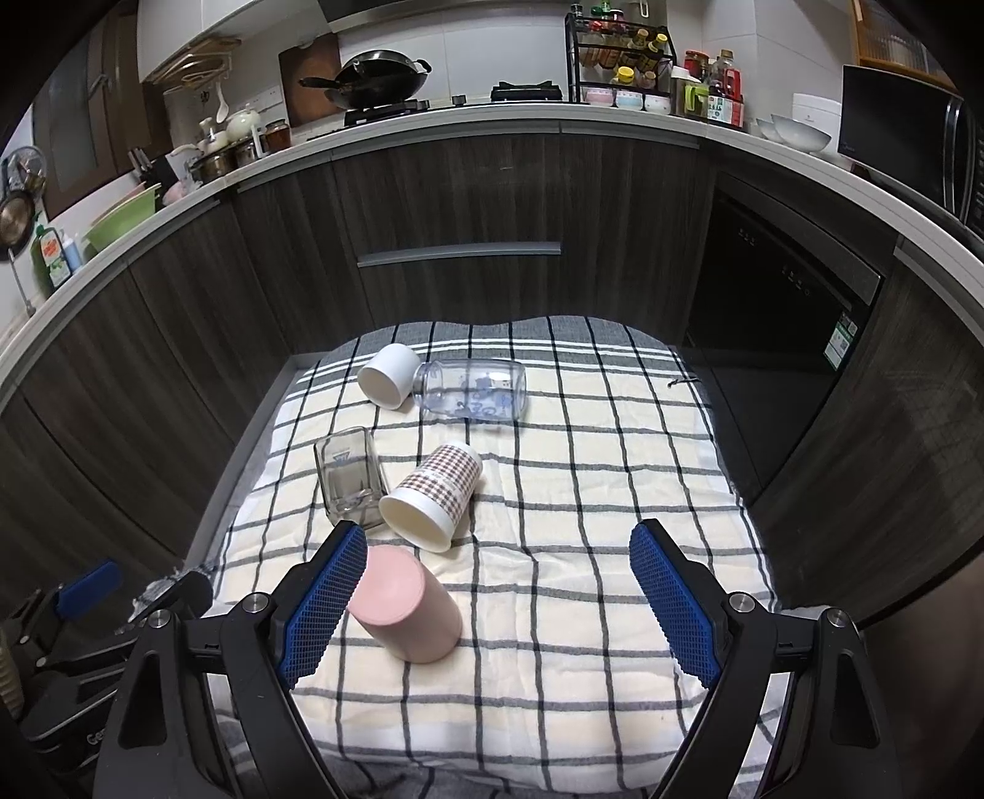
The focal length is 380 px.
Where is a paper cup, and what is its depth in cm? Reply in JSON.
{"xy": [425, 509], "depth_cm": 30.0}
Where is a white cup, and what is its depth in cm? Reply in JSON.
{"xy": [387, 375], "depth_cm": 42.9}
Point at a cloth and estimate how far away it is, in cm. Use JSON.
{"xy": [561, 689], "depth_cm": 24.5}
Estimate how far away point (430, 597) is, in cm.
22.2
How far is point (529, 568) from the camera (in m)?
0.32
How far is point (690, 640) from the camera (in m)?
0.07
